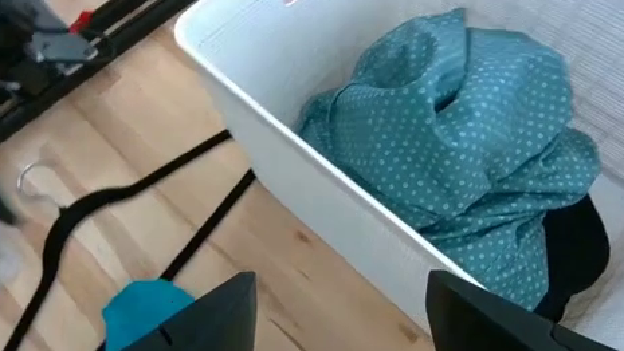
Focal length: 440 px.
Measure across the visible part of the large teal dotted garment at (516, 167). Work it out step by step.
Physical size ≈ 27.0 cm
Edge pixels: (370, 47), (609, 243)
Size in the image = sqrt((609 - 370)^2 + (243 - 47)^2) = 309 px
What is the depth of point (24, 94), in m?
0.541
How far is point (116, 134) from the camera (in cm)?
53.6
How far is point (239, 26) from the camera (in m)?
0.346
